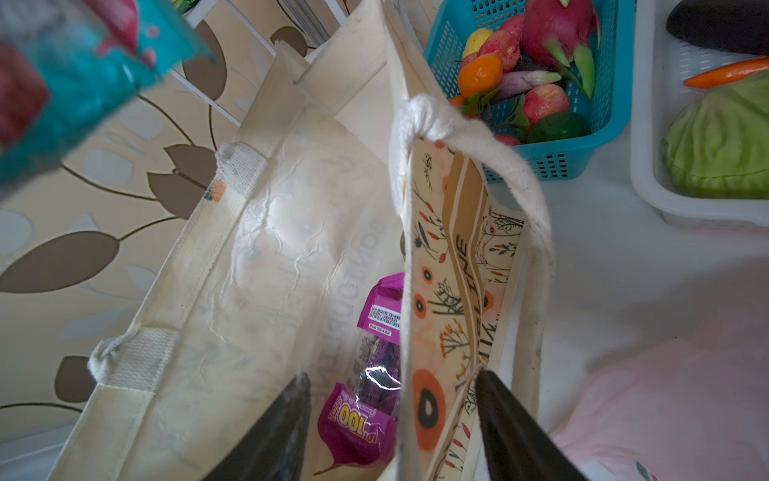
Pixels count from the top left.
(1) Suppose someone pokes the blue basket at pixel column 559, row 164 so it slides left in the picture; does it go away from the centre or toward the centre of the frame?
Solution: Toward the centre
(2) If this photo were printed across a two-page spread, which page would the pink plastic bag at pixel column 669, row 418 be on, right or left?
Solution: Right
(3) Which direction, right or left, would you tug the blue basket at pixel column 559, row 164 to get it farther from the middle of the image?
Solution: Right
